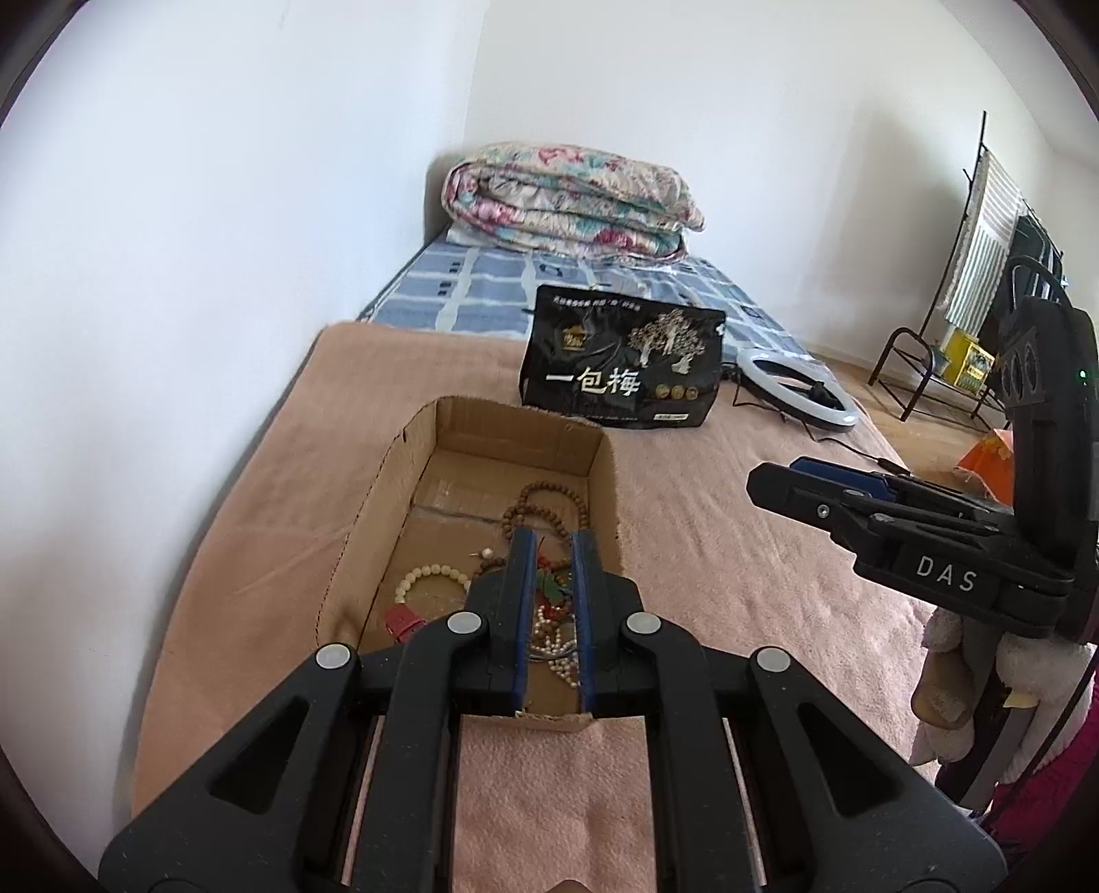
- Give me the width of the black snack bag, please. I need it in millimeters. No need to be exact. Return JSON.
- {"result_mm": 150}
- closer one? the shallow cardboard box @ <459, 463> / the black snack bag
Return JSON.
- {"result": "shallow cardboard box"}
